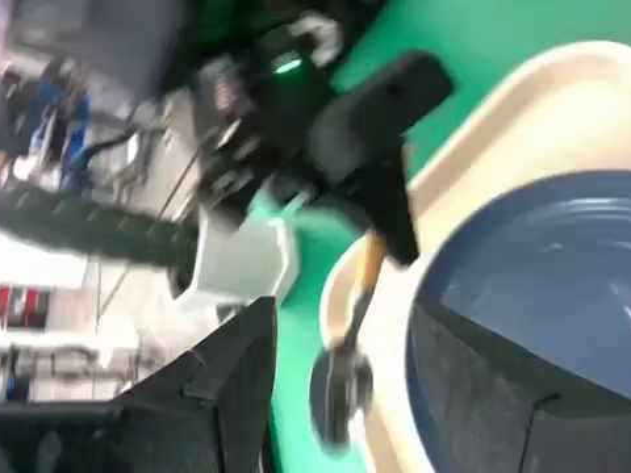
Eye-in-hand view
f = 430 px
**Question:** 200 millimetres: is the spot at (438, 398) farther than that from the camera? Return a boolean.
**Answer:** false

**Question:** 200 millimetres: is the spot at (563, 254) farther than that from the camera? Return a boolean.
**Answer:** true

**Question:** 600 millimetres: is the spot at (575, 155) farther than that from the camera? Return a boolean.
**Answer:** false

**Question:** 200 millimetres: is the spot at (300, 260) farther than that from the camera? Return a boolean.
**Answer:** true

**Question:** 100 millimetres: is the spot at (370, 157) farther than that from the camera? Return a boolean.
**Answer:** true

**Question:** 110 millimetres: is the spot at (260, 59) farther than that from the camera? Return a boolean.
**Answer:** true

